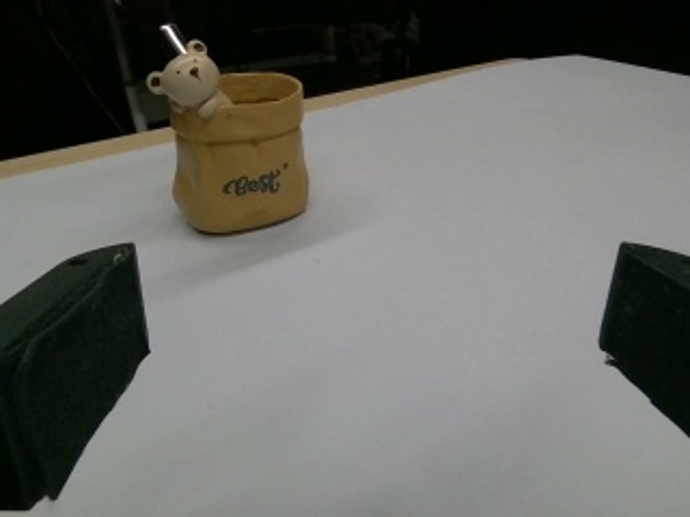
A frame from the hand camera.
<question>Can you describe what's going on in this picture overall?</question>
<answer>A tan container shaped like a folded-over bag, with a small bear figure peeking over its rim, stands on a white tabletop. Two dark gripper fingers reach in from the left and right edges. The background behind the table is mostly dark.</answer>
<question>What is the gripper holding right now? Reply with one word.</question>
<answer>Nothing</answer>
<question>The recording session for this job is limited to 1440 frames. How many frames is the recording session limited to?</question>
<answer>The recording session is limited to 1440 frames.</answer>
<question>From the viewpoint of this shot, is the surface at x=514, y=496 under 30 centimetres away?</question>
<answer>Yes.</answer>
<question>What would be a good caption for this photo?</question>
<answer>A tan bear-decorated container on a white table, seen between two dark gripper fingers.</answer>
